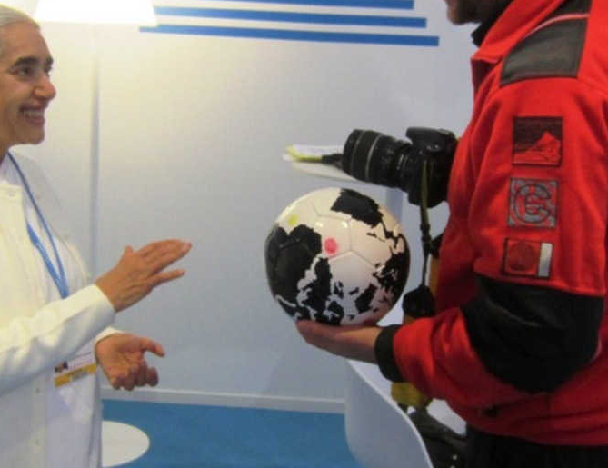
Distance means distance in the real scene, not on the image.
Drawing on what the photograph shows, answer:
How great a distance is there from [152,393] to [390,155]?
2531mm

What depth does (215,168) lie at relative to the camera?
12.6ft

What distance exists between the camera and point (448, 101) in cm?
382

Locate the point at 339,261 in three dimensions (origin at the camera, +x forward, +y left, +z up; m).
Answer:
(1.63, -0.05, -0.04)

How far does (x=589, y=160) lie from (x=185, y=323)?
2.87 m

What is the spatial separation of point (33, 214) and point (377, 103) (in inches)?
88.1

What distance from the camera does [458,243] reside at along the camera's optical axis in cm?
145

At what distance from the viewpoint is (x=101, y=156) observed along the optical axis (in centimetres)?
383

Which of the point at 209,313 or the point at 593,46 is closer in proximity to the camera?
the point at 593,46

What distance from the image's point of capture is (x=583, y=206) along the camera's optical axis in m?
1.23

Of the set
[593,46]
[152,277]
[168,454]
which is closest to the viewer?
[593,46]

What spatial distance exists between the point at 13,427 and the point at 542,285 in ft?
2.73

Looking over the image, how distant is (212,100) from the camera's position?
12.4 ft

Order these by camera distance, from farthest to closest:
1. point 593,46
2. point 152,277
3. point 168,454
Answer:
point 168,454, point 152,277, point 593,46

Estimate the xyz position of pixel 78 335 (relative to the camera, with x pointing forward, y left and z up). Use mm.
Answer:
(1552, 338, -153)

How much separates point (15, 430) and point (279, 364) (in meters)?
2.44

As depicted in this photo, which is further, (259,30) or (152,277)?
(259,30)

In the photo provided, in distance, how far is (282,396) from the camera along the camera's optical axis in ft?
13.2

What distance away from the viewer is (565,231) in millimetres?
1235

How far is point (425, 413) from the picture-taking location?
268 centimetres

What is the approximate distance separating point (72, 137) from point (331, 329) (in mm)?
2429

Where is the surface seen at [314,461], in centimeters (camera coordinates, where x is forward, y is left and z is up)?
(356, -4, -77)

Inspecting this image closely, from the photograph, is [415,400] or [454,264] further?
[415,400]
